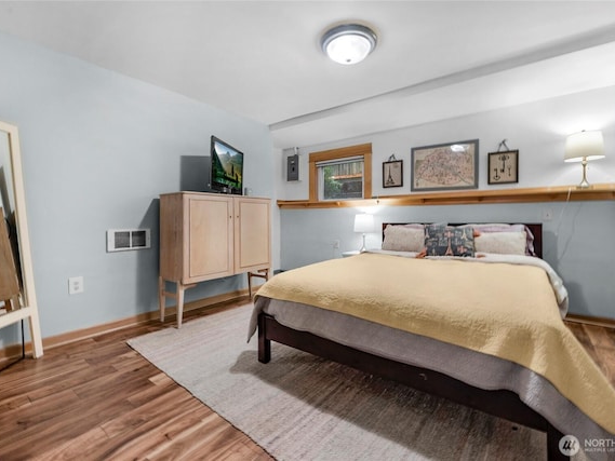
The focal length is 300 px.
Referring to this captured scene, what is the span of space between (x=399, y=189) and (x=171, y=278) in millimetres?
2826

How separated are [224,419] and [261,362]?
0.56m

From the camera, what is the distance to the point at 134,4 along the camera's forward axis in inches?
73.3

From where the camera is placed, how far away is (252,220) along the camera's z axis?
3333mm

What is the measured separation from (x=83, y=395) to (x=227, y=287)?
6.38 ft

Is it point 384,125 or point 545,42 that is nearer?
point 545,42

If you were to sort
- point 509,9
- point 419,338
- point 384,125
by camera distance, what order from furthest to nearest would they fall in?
1. point 384,125
2. point 509,9
3. point 419,338

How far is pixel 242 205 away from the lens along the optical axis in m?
3.23

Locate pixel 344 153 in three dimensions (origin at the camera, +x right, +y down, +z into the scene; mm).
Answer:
(537, -1112, 4386)

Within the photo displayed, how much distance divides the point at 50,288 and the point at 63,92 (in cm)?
151

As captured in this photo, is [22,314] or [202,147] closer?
[22,314]

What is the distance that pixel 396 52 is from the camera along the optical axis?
91.5 inches

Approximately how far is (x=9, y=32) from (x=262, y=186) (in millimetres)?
2564

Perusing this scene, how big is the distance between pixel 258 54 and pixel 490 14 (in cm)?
161

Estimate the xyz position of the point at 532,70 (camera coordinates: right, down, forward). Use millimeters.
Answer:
(1837, -1305, 2442)

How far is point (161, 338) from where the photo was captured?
2.47 meters

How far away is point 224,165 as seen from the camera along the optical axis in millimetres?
3223

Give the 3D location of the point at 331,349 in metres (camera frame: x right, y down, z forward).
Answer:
(0.14, 0.67, 1.72)

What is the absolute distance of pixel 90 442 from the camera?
4.41 ft

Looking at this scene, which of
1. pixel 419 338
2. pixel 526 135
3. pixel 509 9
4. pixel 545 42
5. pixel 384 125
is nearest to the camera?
pixel 419 338

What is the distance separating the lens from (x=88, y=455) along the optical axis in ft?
4.16

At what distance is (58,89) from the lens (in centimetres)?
236

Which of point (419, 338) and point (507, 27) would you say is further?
point (507, 27)
